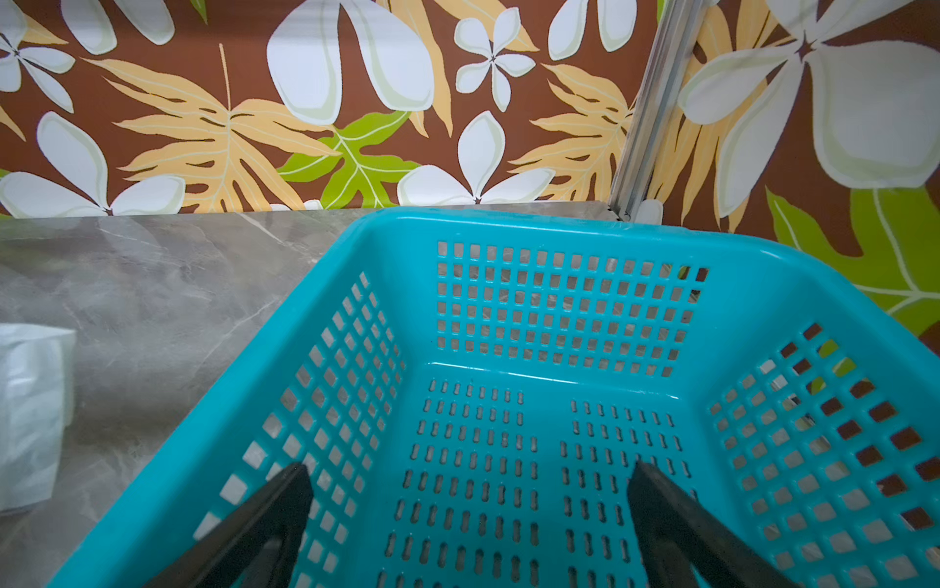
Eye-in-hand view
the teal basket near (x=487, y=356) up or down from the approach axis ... Down.
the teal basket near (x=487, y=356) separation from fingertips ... 14.4 cm.
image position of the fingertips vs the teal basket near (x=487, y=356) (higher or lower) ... Lower.
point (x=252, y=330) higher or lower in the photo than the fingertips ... Higher.
